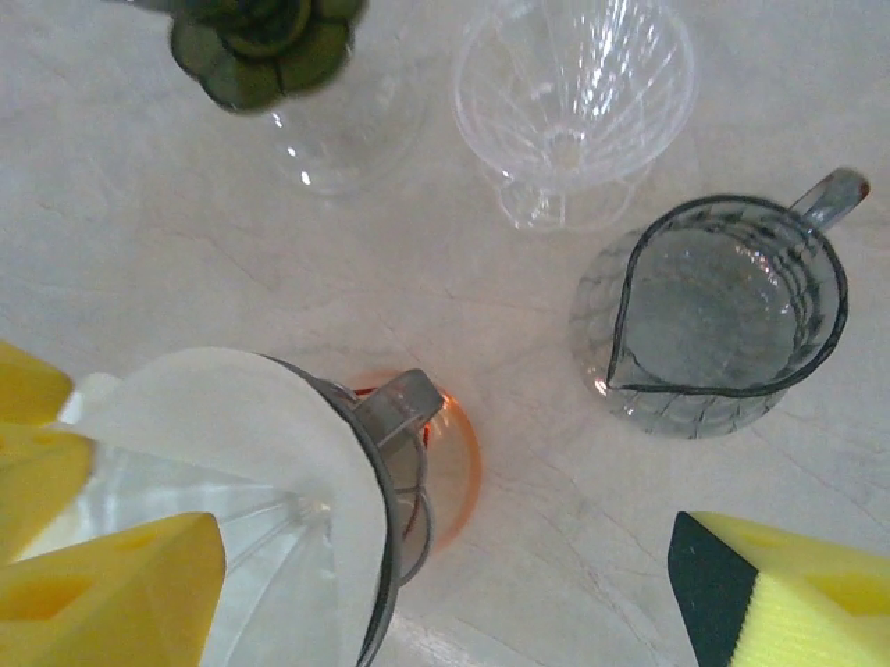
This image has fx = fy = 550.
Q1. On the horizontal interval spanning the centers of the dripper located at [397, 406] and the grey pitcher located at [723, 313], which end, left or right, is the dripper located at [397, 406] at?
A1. left

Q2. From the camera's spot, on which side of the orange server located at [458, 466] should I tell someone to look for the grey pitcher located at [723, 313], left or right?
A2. right

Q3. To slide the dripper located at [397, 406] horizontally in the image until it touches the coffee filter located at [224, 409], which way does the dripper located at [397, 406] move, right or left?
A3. left

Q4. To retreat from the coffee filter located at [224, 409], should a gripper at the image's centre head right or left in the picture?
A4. right

